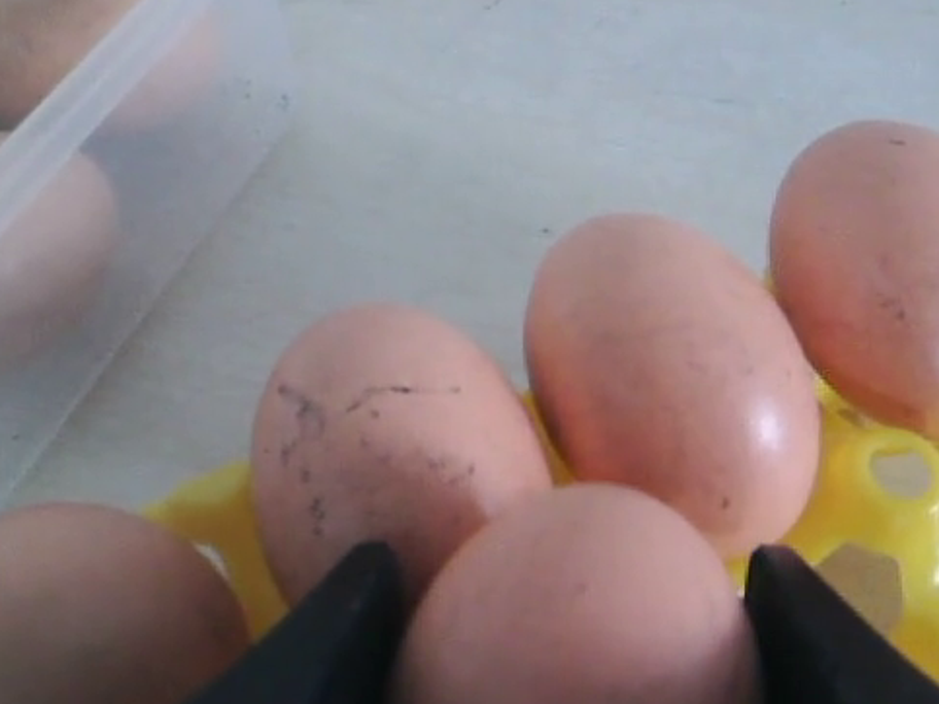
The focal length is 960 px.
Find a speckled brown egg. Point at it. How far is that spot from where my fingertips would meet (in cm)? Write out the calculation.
Where the fingertips would meet: pixel (573, 611), depth ≈ 12.0 cm
Speckled brown egg: pixel (393, 436), depth ≈ 12.2 cm
Ahead = object depth - fingertip depth = 12.2 - 12.0 = 0.2 cm
Right of the fingertips ≈ -2.3 cm
Down from the fingertips ≈ -2.2 cm
Distance = sqrt(ahead^2 + right^2 + down^2) = sqrt(0.2^2 + (-2.3)^2 + (-2.2)^2) = 3.2 cm
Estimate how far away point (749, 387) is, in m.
0.133
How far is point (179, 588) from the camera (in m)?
0.123
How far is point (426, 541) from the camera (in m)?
0.119
